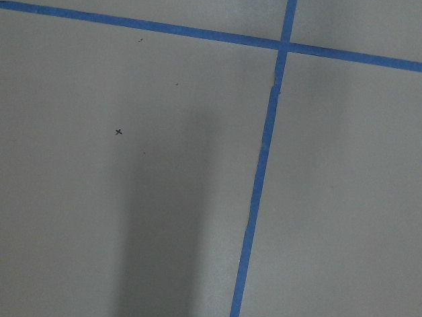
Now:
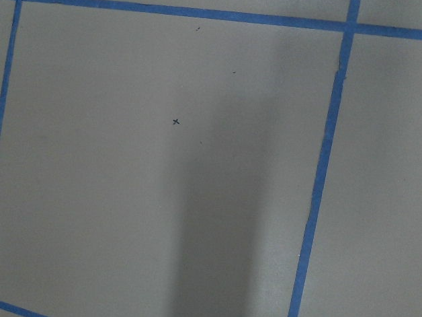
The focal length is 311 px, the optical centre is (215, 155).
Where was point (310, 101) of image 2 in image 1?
[248, 114]
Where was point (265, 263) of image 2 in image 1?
[207, 270]
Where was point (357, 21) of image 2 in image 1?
[290, 41]
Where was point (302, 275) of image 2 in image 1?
[242, 279]
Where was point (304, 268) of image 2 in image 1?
[243, 272]
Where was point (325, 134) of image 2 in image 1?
[262, 145]
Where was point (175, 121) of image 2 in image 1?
[118, 131]
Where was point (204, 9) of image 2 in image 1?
[147, 21]
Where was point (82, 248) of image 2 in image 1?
[19, 263]
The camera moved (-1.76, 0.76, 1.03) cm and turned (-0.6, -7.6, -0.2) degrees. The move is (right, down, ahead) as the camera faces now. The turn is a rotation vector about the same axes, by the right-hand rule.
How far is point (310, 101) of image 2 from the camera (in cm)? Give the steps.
In image 1: (248, 114)
Lens distortion: small
With the camera's turn undone = (248, 114) rotated by (0.6, 7.6, 0.2) degrees = (291, 110)
Parallax in x = 291 - 310 = -19 px
Pixels from centre = 291 - 215 = 76 px
Depth = (focal length * move right - pixels from centre * move ahead) / parallax = (311 * (-1.76) - 76 * 1.03) / (-19) = (-547.36 - 78.28) / (-19) = -625.64 / (-19) = 32.9 cm
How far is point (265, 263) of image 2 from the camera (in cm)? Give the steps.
In image 1: (207, 270)
Lens distortion: small
With the camera's turn undone = (207, 270) rotated by (0.6, 7.6, 0.2) degrees = (248, 267)
Parallax in x = 248 - 265 = -17 px
Pixels from centre = 248 - 215 = 33 px
Depth = (focal length * move right - pixels from centre * move ahead) / parallax = (311 * (-1.76) - 33 * 1.03) / (-17) = (-547.36 - 33.99) / (-17) = -581.35 / (-17) = 34.2 cm
